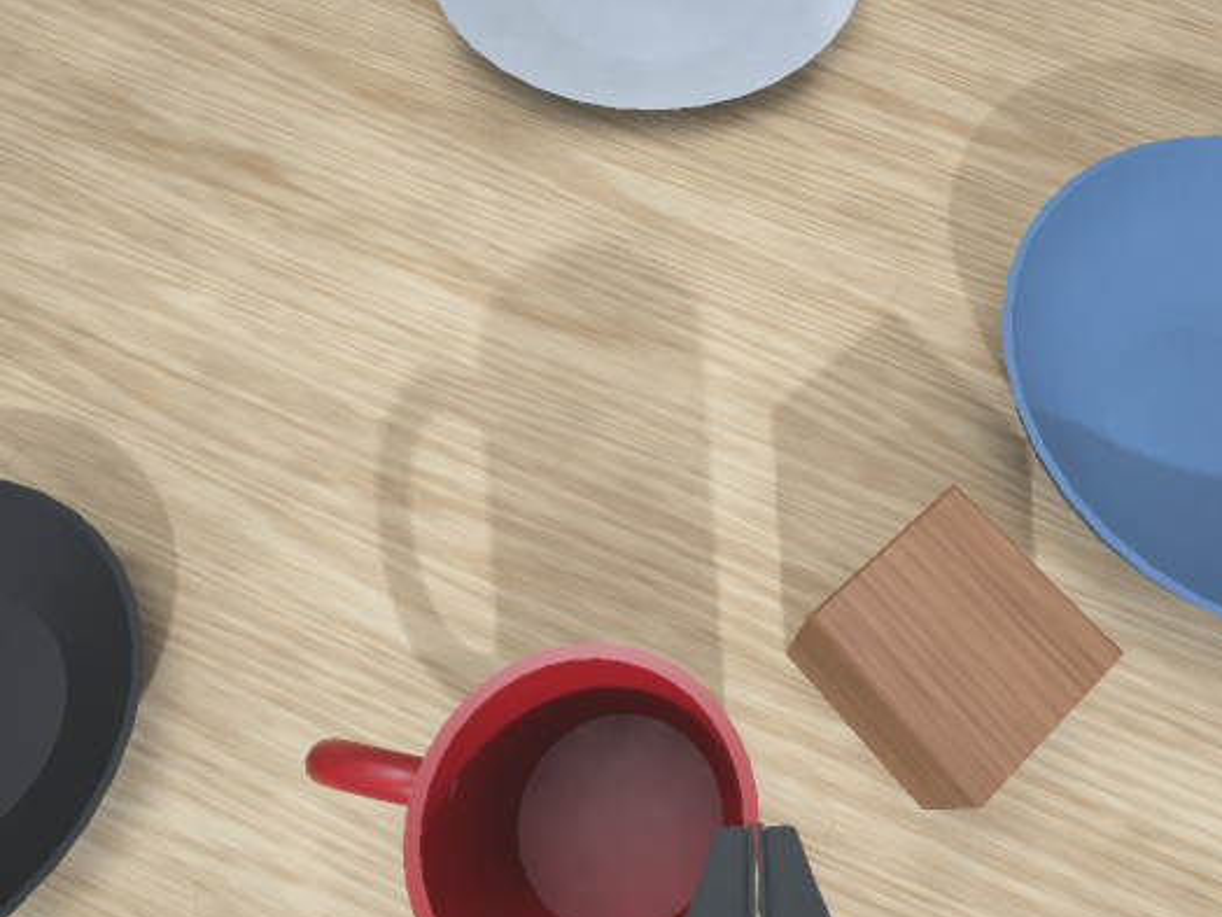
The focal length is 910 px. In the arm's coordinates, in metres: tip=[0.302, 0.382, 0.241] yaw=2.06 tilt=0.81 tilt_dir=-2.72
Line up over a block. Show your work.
Block: pixel (952, 656)
Spot straight below the gripper: (715, 832)
Offset right in the image ~ 0.059 m
Offset up in the image ~ 0.041 m
Image right, in the arm's axes = (cos(yaw), sin(yaw)) = (cos(2.06), sin(2.06)) = (-0.470, 0.883)
Image up, in the arm's axes = (-sin(yaw), cos(yaw)) = (-0.883, -0.470)
Move = offset right * image right + offset up * image up = 0.059 * (-0.470, 0.883) + 0.041 * (-0.883, -0.470) = (-0.064, 0.033) m
Goal = tip + move = (0.302, 0.382) + (-0.064, 0.033) = (0.238, 0.415) m
Length of the move = sqrt((-0.064)**2 + 0.033**2) = 0.072 m
Lined up before moving (within 0.02 m)? 0.072 >= 0.02, so no
